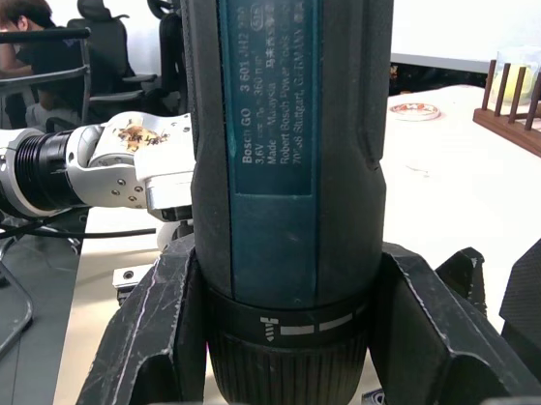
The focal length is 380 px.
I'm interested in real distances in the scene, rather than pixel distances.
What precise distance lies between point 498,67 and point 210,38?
2.229 feet

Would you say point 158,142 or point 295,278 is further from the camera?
point 158,142

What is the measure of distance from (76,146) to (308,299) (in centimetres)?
22.9

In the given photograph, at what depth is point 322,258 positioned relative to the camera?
65mm

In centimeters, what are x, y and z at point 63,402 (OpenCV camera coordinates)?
(-12.2, 11.8, 21.8)

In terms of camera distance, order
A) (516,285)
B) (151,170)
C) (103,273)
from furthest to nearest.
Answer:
(103,273) > (151,170) > (516,285)

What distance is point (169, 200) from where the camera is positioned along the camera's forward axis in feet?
0.616

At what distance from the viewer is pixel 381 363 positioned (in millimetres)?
82

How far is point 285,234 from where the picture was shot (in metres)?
0.064

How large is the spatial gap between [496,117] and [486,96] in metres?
0.057

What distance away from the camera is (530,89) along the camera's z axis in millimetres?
617

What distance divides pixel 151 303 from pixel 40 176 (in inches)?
9.15

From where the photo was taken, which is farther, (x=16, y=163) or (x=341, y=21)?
(x=16, y=163)

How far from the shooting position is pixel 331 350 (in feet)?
0.235

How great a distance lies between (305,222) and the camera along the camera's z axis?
6.3 centimetres

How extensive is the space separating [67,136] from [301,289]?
0.796 feet

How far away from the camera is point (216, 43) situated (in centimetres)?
6.0

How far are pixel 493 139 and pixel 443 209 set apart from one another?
0.811ft

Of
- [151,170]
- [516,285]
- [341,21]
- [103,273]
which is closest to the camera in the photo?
[341,21]

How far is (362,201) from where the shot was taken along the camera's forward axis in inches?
2.60

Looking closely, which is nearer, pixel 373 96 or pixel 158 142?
pixel 373 96

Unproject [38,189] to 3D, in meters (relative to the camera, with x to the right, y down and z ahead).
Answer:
(-0.159, -0.009, 0.253)

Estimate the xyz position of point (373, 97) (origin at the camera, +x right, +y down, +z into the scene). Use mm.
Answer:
(17, -17, 63)
